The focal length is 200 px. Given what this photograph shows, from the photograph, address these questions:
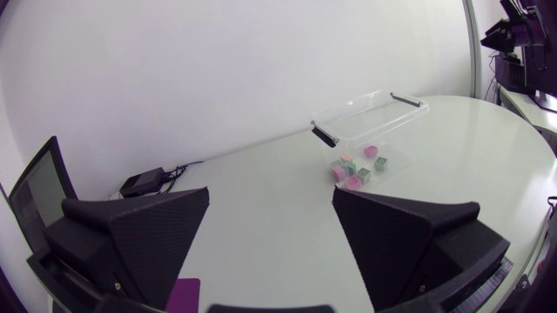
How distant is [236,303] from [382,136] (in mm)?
434

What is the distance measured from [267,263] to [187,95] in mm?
667

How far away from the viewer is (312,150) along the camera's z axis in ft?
2.24

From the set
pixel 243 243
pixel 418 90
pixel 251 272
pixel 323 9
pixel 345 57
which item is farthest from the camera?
pixel 418 90

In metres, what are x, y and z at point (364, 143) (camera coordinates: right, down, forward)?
(0.177, 0.004, 0.343)

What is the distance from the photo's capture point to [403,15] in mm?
636

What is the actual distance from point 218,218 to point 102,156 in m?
0.85

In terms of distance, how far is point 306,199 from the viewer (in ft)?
1.60

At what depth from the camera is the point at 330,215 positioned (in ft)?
1.37

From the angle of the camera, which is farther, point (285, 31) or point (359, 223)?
point (285, 31)

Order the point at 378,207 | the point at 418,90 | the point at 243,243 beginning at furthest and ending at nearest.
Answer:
1. the point at 418,90
2. the point at 243,243
3. the point at 378,207

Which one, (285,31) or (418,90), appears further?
(418,90)

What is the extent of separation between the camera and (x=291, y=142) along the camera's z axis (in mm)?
780

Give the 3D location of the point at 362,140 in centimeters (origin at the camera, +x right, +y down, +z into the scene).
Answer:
(17.2, -0.3, 34.0)

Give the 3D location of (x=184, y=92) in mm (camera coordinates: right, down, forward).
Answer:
(-348, -199, 727)

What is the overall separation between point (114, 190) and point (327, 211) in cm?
118.4

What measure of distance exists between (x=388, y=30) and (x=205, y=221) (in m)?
1.04

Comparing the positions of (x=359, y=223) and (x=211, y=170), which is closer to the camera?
(x=359, y=223)

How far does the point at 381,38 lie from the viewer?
0.69 metres

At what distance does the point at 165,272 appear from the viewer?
2.21 inches

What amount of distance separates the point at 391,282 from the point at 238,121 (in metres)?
0.79

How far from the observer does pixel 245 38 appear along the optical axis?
0.67 meters

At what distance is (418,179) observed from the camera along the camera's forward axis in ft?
1.31
